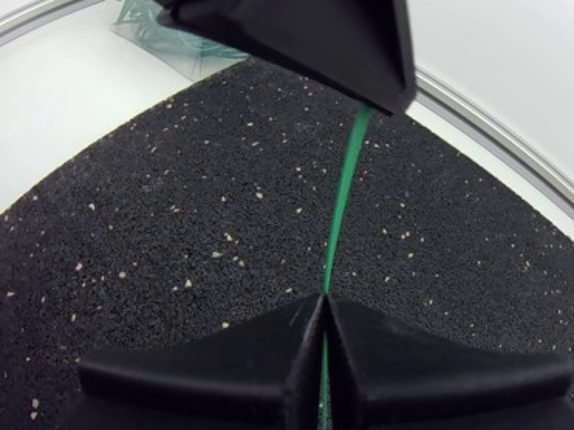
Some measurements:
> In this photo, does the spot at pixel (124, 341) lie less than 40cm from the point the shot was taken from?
Yes.
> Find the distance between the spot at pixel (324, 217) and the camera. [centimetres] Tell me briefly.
From the lens, the spot at pixel (324, 217) is about 30.4cm away.
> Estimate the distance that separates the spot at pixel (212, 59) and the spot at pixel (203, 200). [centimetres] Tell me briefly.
Going straight from the spot at pixel (212, 59) to the spot at pixel (203, 200) covers 21.0cm.
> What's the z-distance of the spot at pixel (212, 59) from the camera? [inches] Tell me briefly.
The distance from the camera to the spot at pixel (212, 59) is 15.6in.
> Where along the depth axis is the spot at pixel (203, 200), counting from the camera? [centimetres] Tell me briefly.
Relative to the camera, the spot at pixel (203, 200) sits at a depth of 28.5cm.
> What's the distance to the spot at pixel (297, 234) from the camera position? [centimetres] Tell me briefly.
The spot at pixel (297, 234) is at a depth of 28.7cm.
